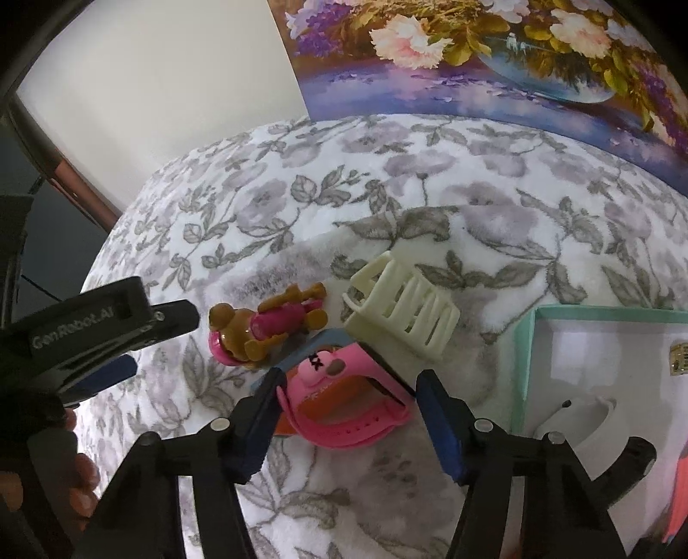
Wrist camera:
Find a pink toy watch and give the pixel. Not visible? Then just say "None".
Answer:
(344, 409)
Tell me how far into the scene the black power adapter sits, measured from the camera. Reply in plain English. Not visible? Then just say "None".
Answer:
None
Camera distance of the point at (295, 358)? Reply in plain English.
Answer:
Relative to the camera, the point at (295, 358) sits at a depth of 14.1 centimeters.
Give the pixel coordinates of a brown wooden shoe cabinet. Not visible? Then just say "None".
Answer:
None
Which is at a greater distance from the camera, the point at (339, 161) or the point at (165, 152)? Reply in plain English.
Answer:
Comparing the point at (339, 161) with the point at (165, 152), the object at greater depth is the point at (165, 152).
